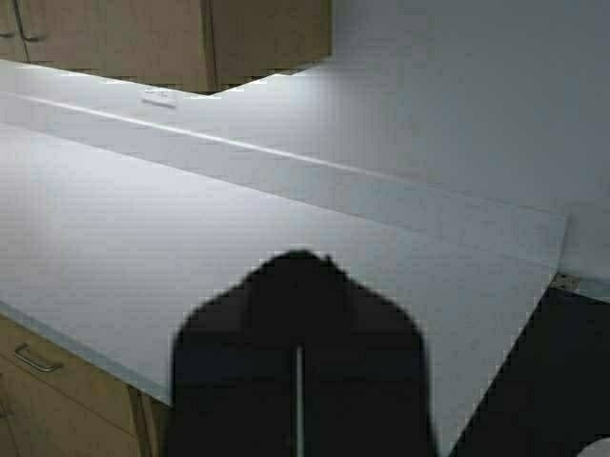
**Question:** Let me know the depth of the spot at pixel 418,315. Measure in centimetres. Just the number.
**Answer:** 93.2

